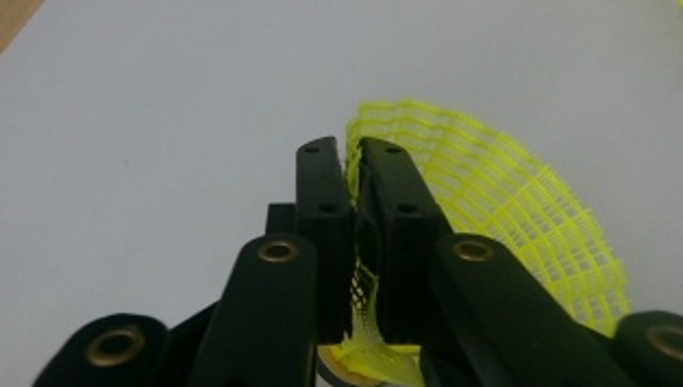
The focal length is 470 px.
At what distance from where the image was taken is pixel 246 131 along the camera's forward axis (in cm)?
19.4

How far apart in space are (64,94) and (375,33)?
0.162 m

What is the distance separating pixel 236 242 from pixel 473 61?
111mm

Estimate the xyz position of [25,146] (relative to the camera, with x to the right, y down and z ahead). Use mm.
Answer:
(-159, -24, 228)

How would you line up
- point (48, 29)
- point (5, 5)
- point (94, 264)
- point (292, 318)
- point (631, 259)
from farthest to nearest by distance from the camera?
point (5, 5) → point (48, 29) → point (94, 264) → point (631, 259) → point (292, 318)

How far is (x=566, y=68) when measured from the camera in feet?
0.551

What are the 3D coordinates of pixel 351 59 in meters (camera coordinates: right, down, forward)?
(0.004, -0.055, 0.194)

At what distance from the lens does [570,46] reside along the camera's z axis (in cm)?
17.1

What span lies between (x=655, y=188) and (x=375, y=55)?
4.23 inches

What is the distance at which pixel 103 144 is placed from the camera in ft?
0.698

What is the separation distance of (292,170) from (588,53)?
11.2 cm

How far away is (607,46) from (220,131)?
0.148 metres

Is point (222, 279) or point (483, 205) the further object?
point (222, 279)

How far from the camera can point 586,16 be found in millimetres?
174

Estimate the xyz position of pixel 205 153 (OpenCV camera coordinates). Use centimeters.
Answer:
(-5.7, -1.7, 19.5)

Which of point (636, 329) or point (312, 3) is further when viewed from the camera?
point (312, 3)

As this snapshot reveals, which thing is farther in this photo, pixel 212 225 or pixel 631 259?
pixel 212 225

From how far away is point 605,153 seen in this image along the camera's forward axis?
153 mm

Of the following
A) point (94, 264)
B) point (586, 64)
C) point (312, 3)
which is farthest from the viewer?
point (312, 3)

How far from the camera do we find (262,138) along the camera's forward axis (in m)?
0.190

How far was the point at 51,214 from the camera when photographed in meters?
0.205

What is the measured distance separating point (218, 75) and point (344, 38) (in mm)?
59

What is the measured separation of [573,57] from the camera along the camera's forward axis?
0.169 m
